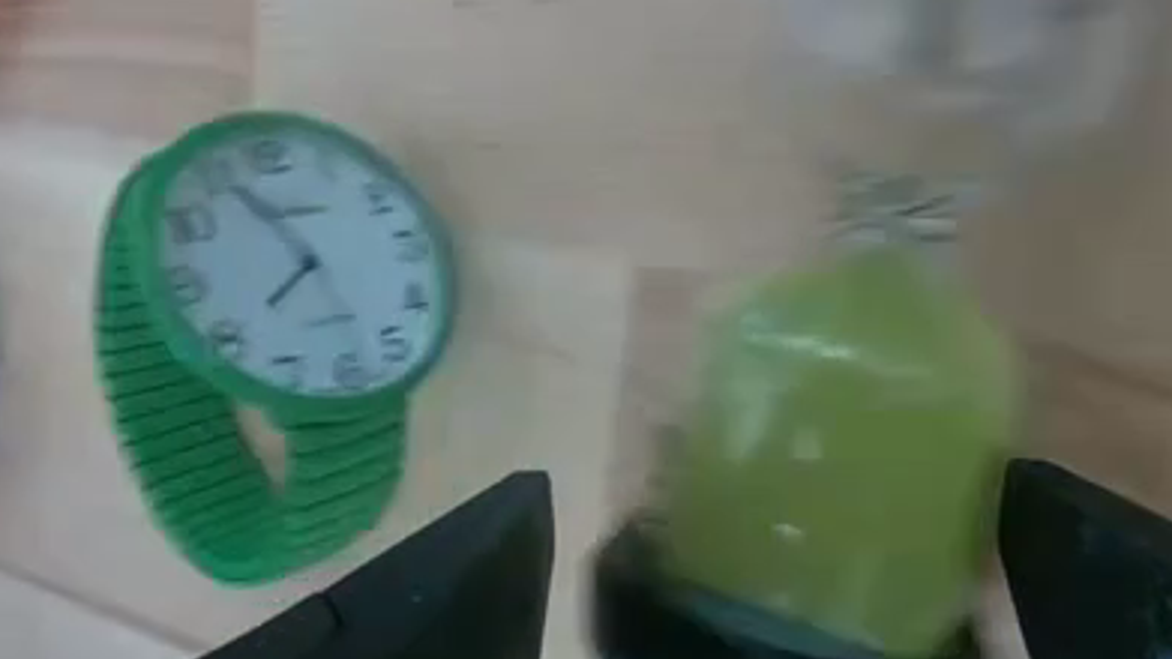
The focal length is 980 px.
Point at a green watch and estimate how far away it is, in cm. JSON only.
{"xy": [277, 250], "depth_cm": 12.5}
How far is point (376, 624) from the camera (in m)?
0.07
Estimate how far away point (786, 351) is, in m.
0.10
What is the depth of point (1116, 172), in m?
0.11
